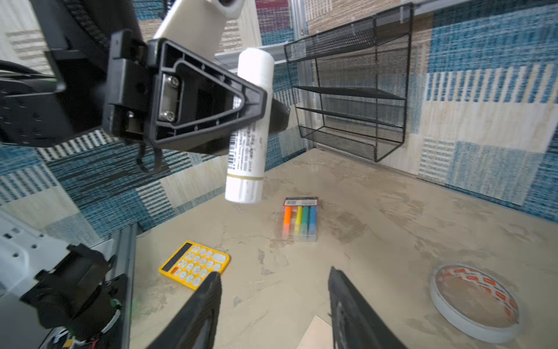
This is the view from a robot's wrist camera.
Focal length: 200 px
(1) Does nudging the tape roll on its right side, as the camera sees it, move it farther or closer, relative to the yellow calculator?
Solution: closer
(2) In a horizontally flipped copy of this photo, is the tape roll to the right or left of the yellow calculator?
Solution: left
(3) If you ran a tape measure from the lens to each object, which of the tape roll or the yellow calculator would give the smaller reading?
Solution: the tape roll
